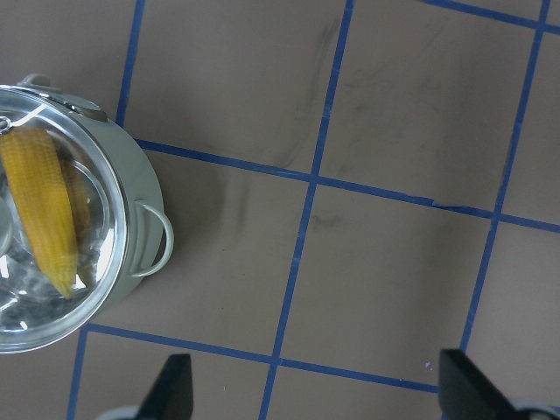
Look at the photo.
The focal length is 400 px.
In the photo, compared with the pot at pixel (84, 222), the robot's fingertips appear lower.
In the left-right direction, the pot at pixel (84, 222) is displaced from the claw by 22.6 centimetres left.
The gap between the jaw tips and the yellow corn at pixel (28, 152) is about 37.1 centimetres.
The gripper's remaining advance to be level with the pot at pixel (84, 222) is 28.1 centimetres.
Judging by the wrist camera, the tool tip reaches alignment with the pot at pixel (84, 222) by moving up.
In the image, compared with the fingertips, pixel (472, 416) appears lower.
